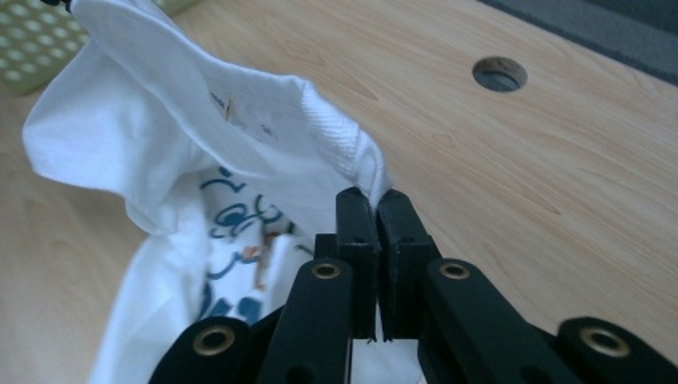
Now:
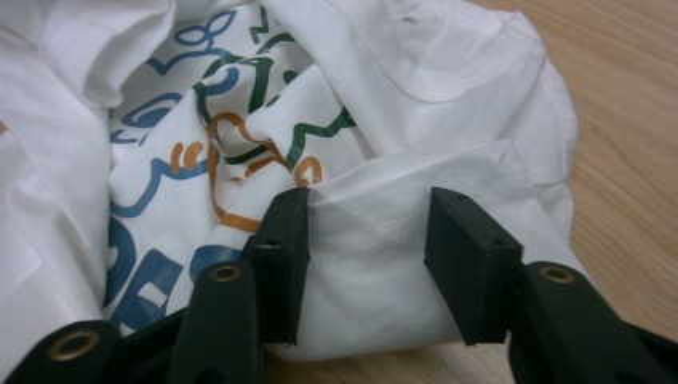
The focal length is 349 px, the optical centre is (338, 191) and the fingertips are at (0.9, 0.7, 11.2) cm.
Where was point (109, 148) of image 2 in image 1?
[210, 241]
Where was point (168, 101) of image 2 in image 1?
[239, 209]
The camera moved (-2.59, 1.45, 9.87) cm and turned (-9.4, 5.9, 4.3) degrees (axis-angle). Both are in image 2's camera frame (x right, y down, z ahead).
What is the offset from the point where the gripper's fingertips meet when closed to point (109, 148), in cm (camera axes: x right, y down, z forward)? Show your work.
Same point in image 1: (210, 241)
Lens distortion: small
Corrected for the turn = (210, 241) rotated by (9.4, -5.9, -4.3) degrees = (172, 195)
Disparity in x = 172 - 109 = 63 px
Pixels from centre = 172 - 338 = -166 px
Depth = (focal length * move right - pixels from centre * move ahead) / disparity = (349 * (-2.59) - (-166) * 9.87) / 63 = (-903.91 - (-1638.42)) / 63 = 734.51 / 63 = 11.7 cm
Right of the camera = (x - centre x) * depth / focal length = (109 - 338) * 11.7 / 349 = -7.7 cm
Down from the camera = (y - centre y) * depth / focal length = (148 - 191) * 11.7 / 349 = -1.4 cm
Offset = (right, down, depth) - fingertips = (-7.7, -1.4, 11.7) - (0.9, 0.7, 11.2) = (-8.6, -2.1, 0.5) cm
Between the fingers? no
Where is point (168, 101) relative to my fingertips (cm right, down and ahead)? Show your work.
Same point in image 1: (239, 209)
Lens distortion: small
Corrected for the turn = (239, 209) rotated by (9.4, -5.9, -4.3) degrees = (198, 160)
Disparity in y = 160 - 101 = 59 px
Pixels from centre = 160 - 191 = -31 px
Depth = (focal length * move down - pixels from centre * move ahead) / disparity = (349 * 1.45 - (-31) * 9.87) / 59 = (506.05 - (-305.97)) / 59 = 812.02 / 59 = 13.8 cm
Right of the camera = (x - centre x) * depth / focal length = (168 - 338) * 13.8 / 349 = -6.7 cm
Down from the camera = (y - centre y) * depth / focal length = (101 - 191) * 13.8 / 349 = -3.6 cm
Offset = (right, down, depth) - fingertips = (-6.7, -3.6, 13.8) - (0.9, 0.7, 11.2) = (-7.6, -4.3, 2.6) cm
Between the fingers? no
